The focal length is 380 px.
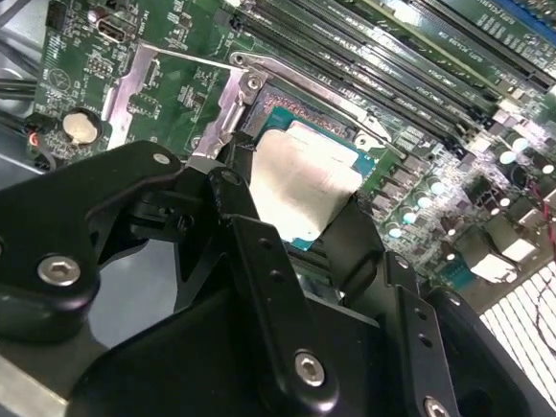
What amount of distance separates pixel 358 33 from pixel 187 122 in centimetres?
10.5

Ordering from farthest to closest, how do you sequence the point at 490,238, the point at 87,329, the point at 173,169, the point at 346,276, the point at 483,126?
the point at 490,238, the point at 483,126, the point at 346,276, the point at 173,169, the point at 87,329

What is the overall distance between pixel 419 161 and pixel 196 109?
0.133 meters

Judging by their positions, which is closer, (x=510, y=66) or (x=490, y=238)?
(x=510, y=66)

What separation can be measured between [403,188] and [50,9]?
8.61 inches

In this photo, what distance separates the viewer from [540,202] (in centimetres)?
21.8

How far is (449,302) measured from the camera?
0.109 metres

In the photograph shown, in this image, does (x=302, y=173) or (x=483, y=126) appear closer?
(x=302, y=173)

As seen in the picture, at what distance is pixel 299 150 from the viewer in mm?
136

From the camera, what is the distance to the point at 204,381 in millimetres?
60

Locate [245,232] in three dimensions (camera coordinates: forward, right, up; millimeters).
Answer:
(86, -7, -5)

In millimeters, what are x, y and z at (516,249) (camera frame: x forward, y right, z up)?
(232, 145, -25)

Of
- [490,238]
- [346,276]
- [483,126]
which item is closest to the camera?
[346,276]

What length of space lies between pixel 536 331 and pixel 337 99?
172 mm

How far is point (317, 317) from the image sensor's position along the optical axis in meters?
0.085

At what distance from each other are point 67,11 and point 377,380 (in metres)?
0.217

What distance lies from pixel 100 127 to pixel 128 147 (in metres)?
0.145

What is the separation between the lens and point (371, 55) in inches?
7.65

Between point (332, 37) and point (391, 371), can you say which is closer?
point (391, 371)

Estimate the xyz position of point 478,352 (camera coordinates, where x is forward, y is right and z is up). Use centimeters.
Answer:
(9.7, 5.1, -3.6)

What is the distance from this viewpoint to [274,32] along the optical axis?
0.621ft

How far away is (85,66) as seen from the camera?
0.205m

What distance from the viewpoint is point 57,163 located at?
240 millimetres
